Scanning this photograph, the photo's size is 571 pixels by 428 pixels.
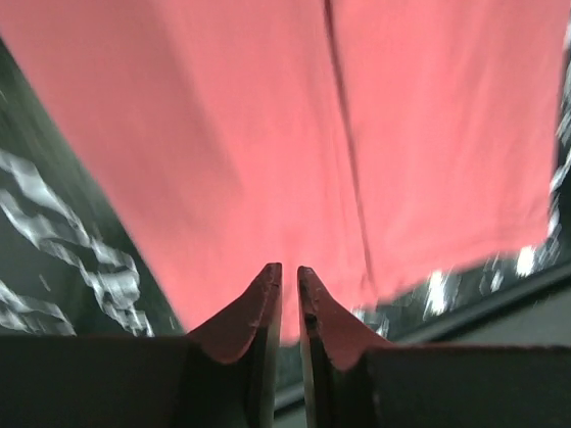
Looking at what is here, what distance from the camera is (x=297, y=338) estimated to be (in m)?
0.270

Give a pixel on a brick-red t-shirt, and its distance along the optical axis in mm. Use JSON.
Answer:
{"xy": [272, 106], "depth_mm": 189}

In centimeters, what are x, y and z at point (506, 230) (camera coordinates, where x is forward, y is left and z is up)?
(27.4, -15.5, -1.1)

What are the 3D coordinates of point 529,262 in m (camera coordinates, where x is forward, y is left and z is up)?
(0.300, -0.188, -0.037)

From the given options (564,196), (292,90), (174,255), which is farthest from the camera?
(564,196)

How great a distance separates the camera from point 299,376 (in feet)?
0.963

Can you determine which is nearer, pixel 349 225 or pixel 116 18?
pixel 116 18

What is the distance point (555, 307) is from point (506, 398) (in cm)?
38.4

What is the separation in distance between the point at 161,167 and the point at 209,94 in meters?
0.041

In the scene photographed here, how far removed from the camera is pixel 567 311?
13.60 inches

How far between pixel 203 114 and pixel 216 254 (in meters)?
0.078

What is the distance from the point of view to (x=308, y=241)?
23.1 centimetres

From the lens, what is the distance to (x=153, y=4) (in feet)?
0.515

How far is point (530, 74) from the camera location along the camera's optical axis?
0.218m

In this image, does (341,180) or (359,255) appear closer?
(341,180)

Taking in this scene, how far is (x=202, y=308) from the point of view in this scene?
23.7cm

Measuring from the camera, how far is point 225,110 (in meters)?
0.184

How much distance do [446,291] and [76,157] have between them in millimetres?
254
